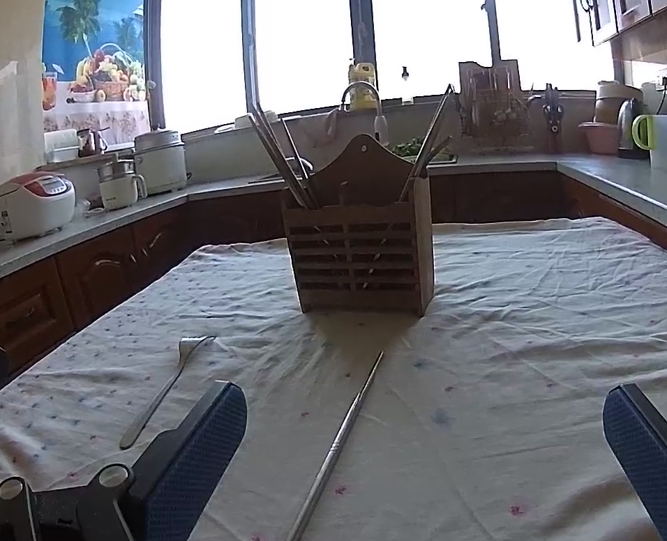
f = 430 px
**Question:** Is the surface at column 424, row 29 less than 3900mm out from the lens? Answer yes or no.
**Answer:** Yes.

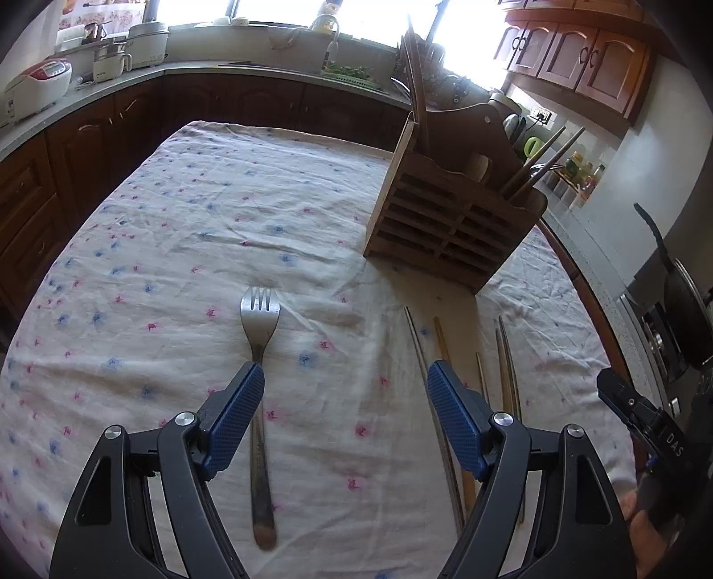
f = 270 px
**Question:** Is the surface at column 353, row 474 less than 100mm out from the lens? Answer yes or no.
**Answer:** No.

